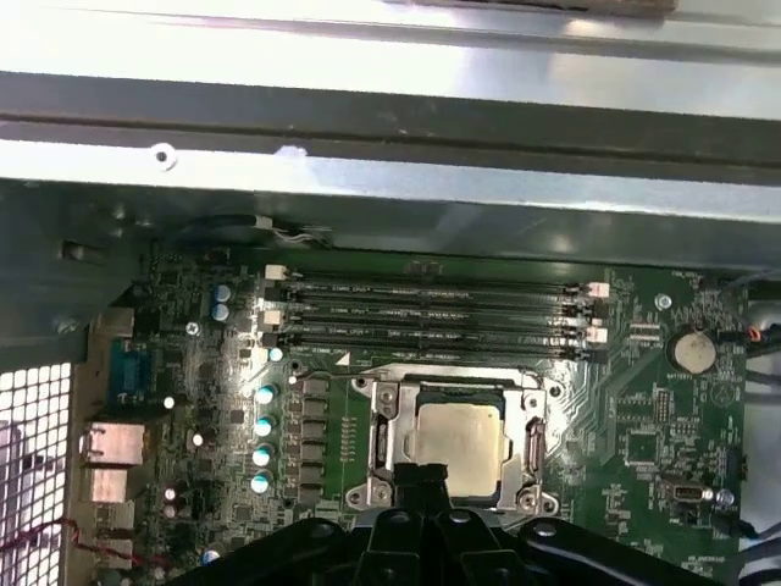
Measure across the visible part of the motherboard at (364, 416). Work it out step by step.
Physical size ≈ 29.7 cm
Endpoints: (111, 416), (742, 416)
Size in pixels = 742 - 111 = 631 px
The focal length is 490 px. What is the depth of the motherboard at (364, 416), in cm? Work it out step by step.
Distance = focal length * physical size / size in pixels = 490 * 29.7 / 631 = 23.1 cm
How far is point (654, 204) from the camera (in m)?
0.087
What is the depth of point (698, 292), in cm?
23.8
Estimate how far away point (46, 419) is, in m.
0.181
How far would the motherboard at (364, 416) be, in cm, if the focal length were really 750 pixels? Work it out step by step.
Distance = focal length * physical size / size in pixels = 750 * 29.7 / 631 = 35.3 cm
